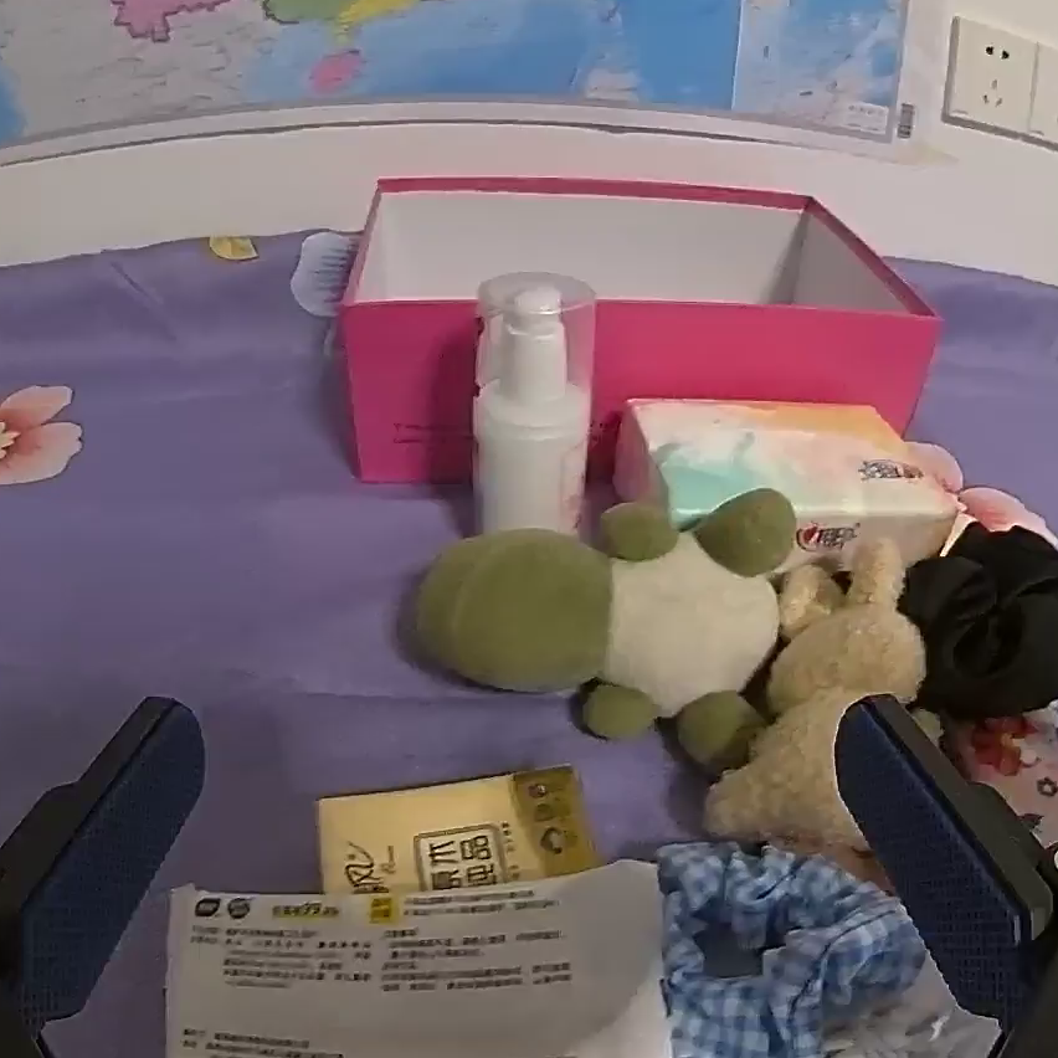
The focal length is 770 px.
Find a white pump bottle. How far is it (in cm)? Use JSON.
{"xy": [534, 405], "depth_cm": 27.5}
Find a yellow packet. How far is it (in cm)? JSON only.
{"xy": [457, 833], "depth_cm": 18.6}
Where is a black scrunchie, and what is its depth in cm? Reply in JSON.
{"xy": [1010, 622], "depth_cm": 20.9}
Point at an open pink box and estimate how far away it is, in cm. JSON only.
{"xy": [643, 343], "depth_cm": 32.4}
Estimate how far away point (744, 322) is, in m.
0.321
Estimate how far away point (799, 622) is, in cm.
24.8
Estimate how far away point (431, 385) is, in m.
0.330
